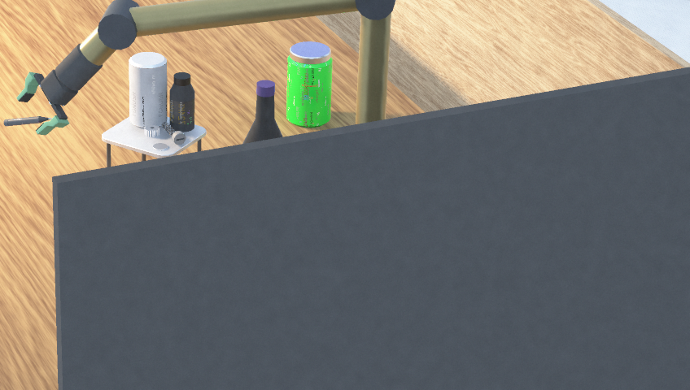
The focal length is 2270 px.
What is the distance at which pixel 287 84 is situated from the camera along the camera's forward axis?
4240 mm

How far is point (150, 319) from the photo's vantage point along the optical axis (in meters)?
3.030

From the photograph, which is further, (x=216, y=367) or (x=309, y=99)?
(x=309, y=99)

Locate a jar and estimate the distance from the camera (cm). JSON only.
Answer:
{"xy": [309, 84], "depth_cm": 420.5}

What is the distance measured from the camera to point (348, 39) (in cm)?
517.3

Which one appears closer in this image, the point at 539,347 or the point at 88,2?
the point at 539,347

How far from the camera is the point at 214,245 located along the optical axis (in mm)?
3023

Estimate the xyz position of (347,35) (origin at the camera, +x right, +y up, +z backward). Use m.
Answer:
(0.006, 0.364, -5.174)

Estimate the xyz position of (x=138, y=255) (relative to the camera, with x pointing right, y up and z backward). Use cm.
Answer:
(-27.0, -7.9, -297.7)

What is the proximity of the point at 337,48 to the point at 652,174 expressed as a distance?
139.3 centimetres

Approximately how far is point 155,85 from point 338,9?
734 mm

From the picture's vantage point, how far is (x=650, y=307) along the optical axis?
3415 mm

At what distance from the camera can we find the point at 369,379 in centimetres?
323.8

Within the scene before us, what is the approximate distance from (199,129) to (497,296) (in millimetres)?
904

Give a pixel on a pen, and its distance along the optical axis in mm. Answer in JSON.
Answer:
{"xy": [25, 120], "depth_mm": 3459}

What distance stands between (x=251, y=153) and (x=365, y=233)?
0.758 ft

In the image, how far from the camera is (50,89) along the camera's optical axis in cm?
341.8

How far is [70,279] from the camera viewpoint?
116.06 inches

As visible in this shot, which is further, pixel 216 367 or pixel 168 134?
pixel 168 134
